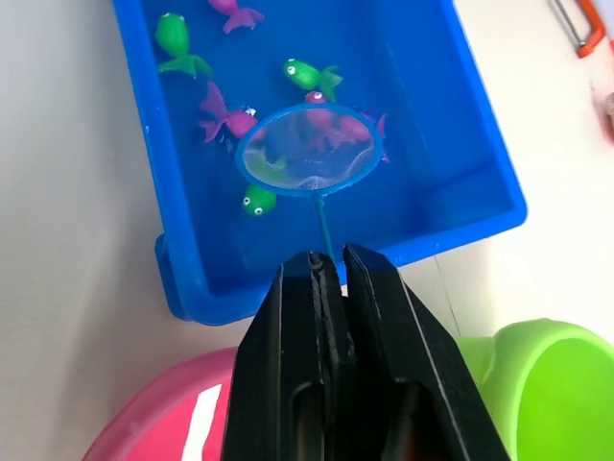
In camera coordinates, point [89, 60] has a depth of 197 mm.
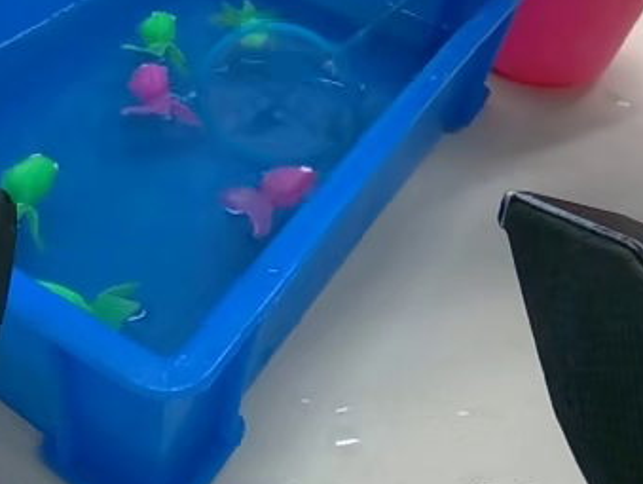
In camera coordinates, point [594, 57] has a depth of 376 mm.
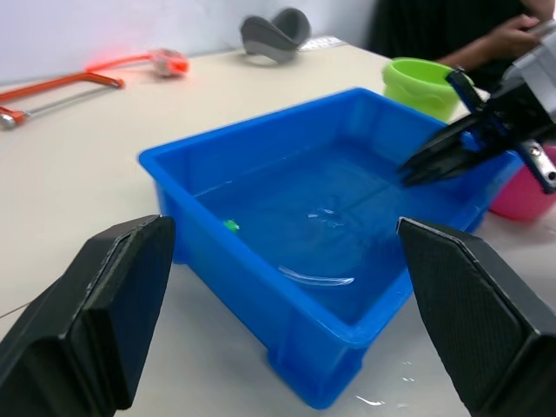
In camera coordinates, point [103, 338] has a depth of 59 mm.
